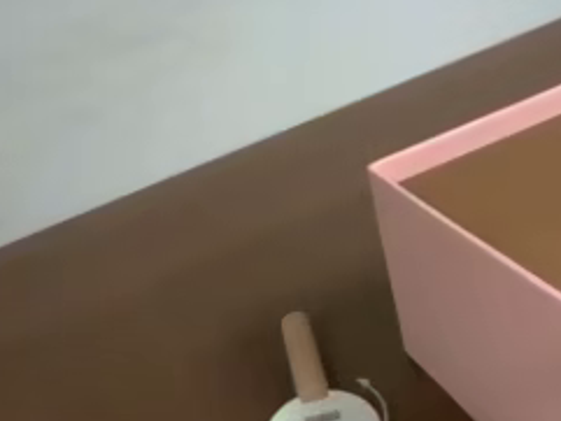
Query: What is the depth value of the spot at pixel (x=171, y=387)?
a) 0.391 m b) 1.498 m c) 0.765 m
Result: a) 0.391 m
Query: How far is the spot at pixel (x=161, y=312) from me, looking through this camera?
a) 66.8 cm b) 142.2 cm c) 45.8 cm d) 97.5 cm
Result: c) 45.8 cm
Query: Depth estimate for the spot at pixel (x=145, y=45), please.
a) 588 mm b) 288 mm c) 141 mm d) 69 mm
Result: a) 588 mm
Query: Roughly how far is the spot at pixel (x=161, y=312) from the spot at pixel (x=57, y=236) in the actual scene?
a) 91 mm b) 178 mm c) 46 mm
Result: b) 178 mm
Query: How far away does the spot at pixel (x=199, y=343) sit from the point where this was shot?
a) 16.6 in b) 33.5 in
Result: a) 16.6 in
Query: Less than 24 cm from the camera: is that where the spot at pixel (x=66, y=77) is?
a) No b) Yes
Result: a) No
